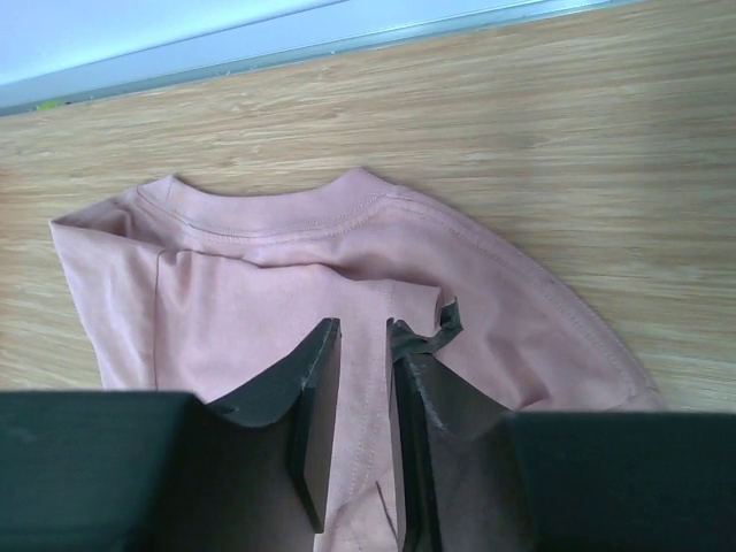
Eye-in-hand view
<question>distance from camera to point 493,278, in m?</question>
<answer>It's 0.181 m away.</answer>
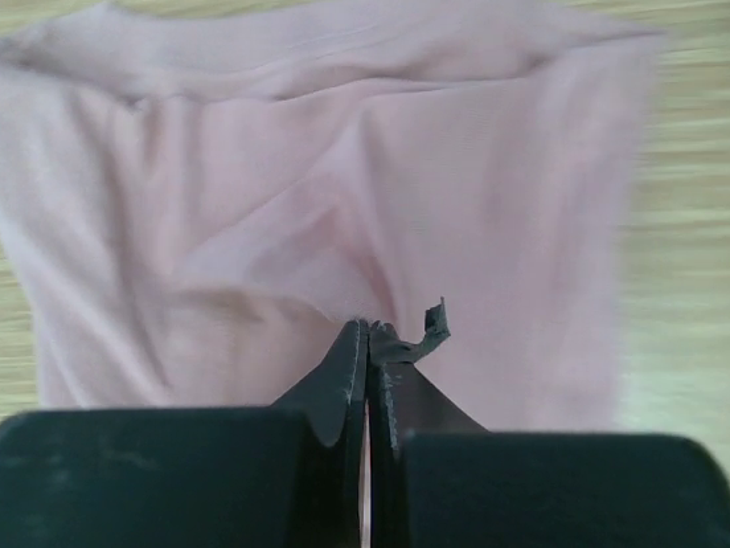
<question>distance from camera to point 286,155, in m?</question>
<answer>It's 0.212 m away.</answer>
